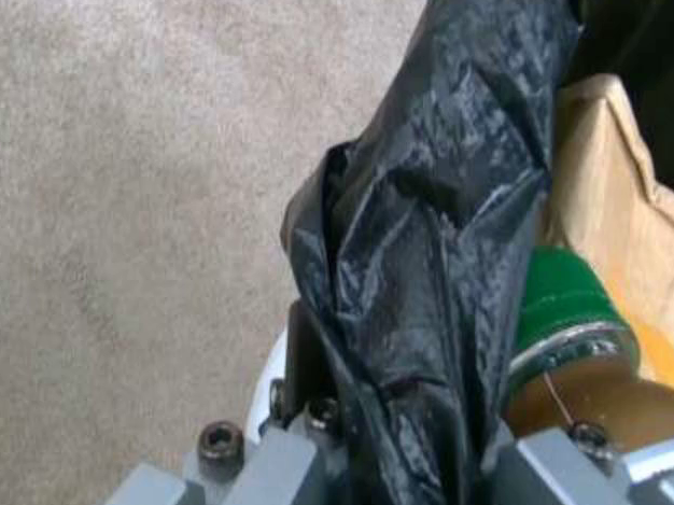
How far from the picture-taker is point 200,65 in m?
0.600

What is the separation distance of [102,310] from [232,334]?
118 mm

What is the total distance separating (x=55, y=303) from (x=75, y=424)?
8.3cm

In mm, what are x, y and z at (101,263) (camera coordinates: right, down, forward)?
(-216, 7, 475)

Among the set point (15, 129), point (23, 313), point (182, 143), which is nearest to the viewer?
point (23, 313)

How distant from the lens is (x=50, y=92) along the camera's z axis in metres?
0.513

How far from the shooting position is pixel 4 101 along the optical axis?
0.490m

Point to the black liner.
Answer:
(418,408)

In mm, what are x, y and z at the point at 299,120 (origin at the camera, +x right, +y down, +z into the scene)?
(-45, -119, 634)

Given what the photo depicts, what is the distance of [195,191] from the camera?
0.542 meters

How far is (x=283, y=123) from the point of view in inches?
24.50

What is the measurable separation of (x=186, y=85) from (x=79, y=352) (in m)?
0.254

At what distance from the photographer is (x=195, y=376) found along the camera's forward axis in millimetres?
477

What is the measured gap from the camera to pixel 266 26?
0.665 meters

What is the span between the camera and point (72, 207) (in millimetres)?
482

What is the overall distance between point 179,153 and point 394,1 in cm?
40.0

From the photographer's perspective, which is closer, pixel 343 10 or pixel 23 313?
pixel 23 313

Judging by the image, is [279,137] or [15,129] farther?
[279,137]
